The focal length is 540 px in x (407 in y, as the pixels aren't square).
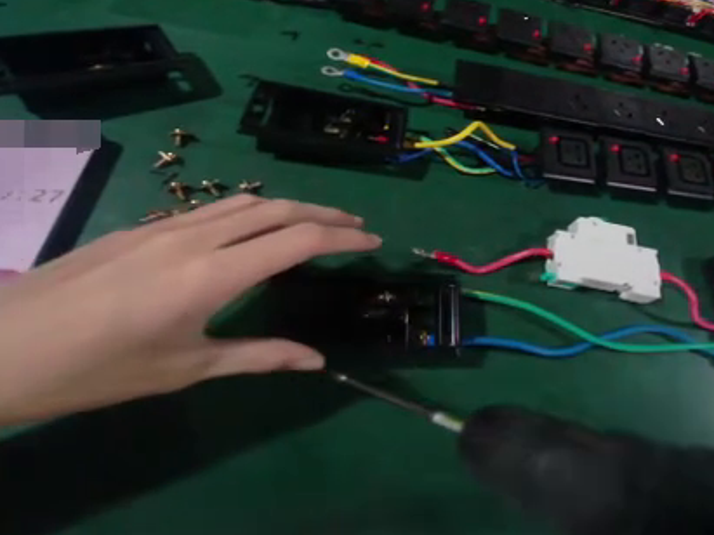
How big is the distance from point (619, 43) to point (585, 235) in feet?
0.900

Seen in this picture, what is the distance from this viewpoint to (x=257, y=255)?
0.721 feet

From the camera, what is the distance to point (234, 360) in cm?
24.4

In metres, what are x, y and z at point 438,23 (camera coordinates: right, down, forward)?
(0.068, -0.286, 0.430)

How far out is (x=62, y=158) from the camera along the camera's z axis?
36.1 cm

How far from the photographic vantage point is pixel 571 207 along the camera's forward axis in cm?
40.4

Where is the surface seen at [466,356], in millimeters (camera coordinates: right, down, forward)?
(68, 69, 351)

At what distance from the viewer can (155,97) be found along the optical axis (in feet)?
1.286

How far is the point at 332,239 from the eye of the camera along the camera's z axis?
9.37 inches

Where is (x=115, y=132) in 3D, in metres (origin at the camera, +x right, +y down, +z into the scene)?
(-0.161, -0.121, 0.380)

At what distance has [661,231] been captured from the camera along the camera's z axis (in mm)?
410

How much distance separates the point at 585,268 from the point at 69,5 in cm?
47.0

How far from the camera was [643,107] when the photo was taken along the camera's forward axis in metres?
0.415

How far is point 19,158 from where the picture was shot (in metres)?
0.362
